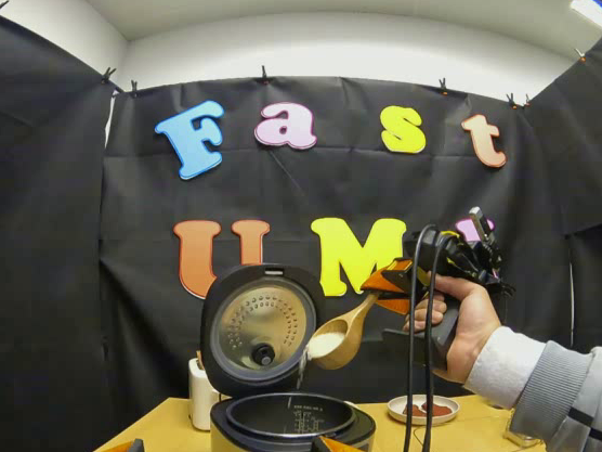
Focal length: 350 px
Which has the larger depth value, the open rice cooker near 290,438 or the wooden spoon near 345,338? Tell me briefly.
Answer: It's the wooden spoon.
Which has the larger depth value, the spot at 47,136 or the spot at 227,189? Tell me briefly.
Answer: It's the spot at 227,189.
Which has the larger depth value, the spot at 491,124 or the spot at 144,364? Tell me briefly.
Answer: It's the spot at 491,124.
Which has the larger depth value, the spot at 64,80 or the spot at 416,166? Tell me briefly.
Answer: It's the spot at 416,166.
